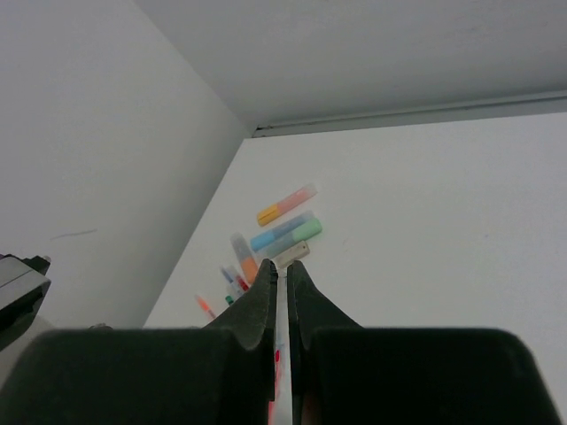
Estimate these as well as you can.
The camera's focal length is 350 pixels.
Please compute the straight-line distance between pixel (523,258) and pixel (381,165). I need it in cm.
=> Approximately 23.8 centimetres.
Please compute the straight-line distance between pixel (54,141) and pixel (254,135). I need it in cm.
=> Approximately 40.6 centimetres.
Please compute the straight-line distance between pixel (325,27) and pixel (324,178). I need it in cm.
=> Approximately 24.3 centimetres.
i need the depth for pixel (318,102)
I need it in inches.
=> Roughly 28.0 inches.
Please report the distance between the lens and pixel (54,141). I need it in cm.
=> I'd estimate 58.8 centimetres.
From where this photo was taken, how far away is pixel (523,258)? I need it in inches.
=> I'd estimate 14.5 inches.
